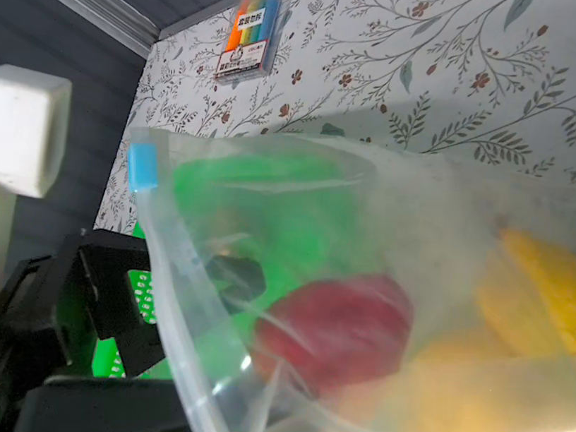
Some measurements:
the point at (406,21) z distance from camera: 46.3cm
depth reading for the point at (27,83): 11.6cm
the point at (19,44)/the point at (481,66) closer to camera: the point at (481,66)
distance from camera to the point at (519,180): 34.5cm
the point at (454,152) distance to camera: 38.8cm
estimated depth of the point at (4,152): 11.7cm
